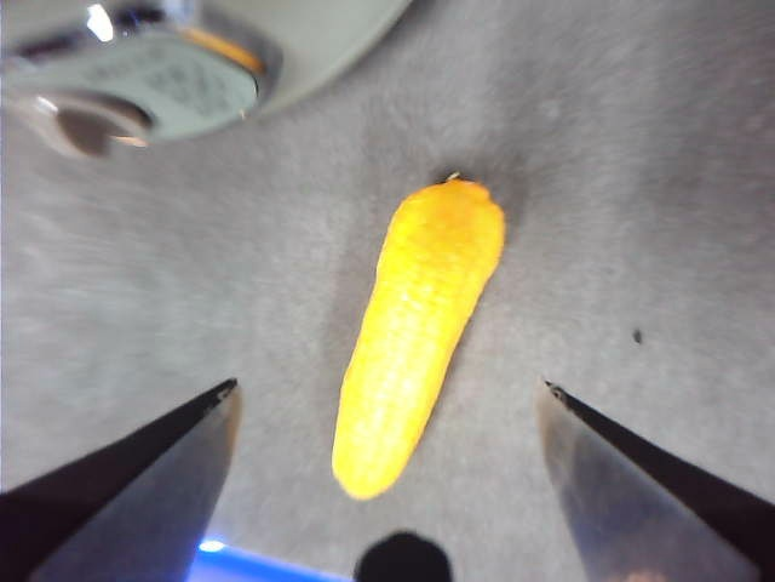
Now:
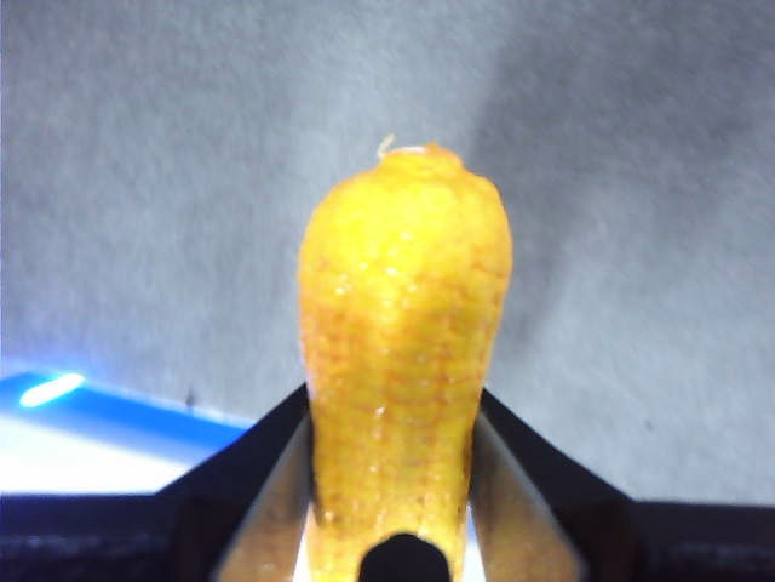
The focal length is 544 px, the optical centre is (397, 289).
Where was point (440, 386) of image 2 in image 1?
moved
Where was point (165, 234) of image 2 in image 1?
[316, 409]
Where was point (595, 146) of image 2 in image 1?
[740, 264]
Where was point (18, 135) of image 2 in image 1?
[195, 340]
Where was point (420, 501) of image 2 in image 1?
moved
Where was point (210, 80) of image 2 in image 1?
[338, 269]
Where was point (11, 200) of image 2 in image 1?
[194, 394]
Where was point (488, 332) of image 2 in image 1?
moved
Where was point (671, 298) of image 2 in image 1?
out of view
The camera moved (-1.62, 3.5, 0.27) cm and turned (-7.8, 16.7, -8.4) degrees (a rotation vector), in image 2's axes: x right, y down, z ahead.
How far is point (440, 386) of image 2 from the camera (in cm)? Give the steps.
Match in image 1: it moved, so can't triangulate
Depth: about 10.0 cm
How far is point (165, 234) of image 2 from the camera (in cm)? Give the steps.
Match in image 1: (316, 409)
Lens distortion: small
With the camera's turn undone = (316, 409) rotated by (7.8, -16.7, 8.4) degrees = (132, 314)
Disparity in y = 314 - 234 = 80 px
Pixels from centre = 314 - 289 = 25 px
Depth = (focal length * move down - pixels from centre * move ahead) / disparity = (544 * 3.5 - 25 * 0.27) / 80 = (1904 - 6.75) / 80 = 1897.25 / 80 = 23.7 cm
